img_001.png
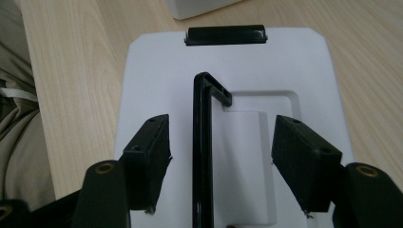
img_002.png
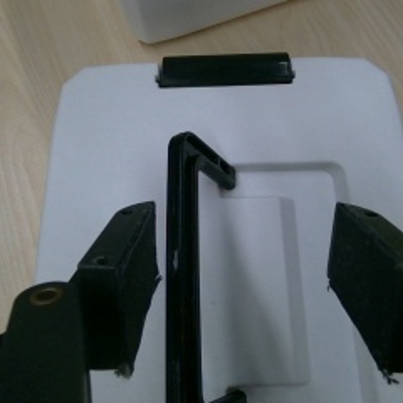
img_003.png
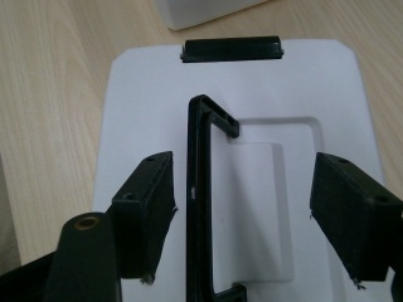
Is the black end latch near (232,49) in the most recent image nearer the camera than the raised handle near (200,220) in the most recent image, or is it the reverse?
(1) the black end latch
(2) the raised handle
(2) the raised handle

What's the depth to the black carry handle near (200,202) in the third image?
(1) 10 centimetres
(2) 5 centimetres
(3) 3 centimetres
(1) 10 centimetres

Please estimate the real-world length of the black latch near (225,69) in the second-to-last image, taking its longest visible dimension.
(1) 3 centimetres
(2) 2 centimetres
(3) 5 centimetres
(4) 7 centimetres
(4) 7 centimetres

